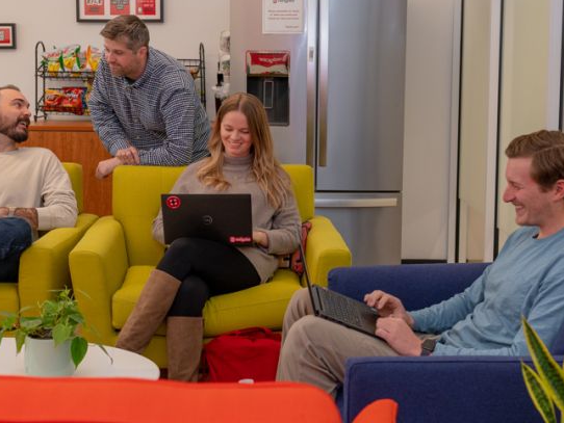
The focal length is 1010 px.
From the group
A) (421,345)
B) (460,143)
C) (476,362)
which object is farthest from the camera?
(460,143)

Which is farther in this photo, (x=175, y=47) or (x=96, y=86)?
(x=175, y=47)

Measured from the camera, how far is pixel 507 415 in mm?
2097

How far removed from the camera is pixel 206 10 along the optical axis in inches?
247

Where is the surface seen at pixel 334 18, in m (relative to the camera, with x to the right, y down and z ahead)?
(0.30, -1.09, 5.65)

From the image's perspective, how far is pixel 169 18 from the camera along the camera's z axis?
6.28m

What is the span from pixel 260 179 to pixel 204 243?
416 millimetres

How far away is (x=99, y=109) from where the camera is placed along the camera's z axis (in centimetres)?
470

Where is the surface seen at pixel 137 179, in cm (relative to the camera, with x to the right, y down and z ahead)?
(-60, -14, 423)

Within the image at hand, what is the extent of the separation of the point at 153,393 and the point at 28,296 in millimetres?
2672

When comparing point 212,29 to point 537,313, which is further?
point 212,29

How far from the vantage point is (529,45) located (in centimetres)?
437

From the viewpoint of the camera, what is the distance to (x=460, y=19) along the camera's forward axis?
616cm

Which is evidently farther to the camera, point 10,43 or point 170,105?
point 10,43

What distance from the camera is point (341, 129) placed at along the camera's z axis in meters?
5.73

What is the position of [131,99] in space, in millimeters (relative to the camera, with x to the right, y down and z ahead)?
(-681, -509, 4566)

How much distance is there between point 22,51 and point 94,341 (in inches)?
125

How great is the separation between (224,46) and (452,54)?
143cm

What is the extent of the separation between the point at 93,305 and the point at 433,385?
6.19 feet

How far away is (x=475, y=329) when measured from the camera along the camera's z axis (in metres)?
2.67

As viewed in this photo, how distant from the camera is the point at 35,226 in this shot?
13.2 ft

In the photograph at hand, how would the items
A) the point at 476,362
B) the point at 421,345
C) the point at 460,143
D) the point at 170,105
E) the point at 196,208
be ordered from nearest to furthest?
1. the point at 476,362
2. the point at 421,345
3. the point at 196,208
4. the point at 170,105
5. the point at 460,143

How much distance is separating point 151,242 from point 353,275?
4.46 feet
